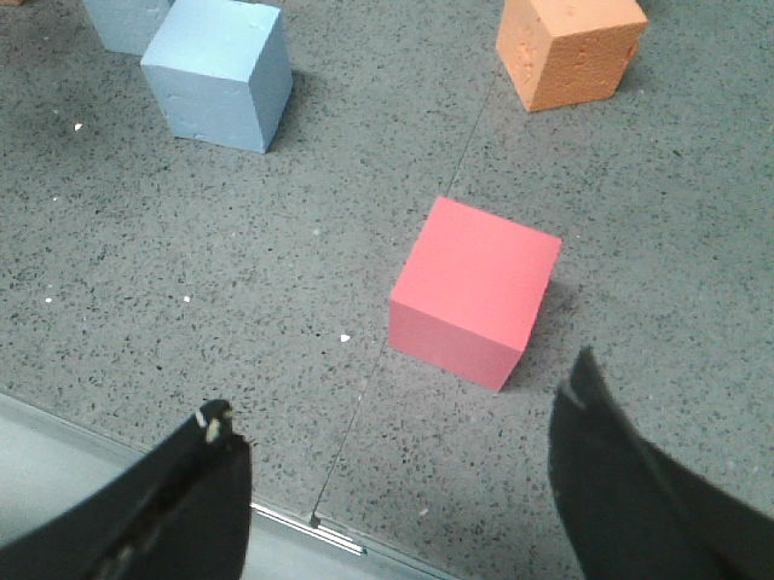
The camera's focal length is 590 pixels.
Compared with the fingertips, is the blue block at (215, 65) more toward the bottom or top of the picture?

top

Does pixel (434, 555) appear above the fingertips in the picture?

no

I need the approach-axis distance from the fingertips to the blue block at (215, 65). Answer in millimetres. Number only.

244

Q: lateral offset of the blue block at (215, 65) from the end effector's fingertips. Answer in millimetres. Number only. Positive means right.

-95

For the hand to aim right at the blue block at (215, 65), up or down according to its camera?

up

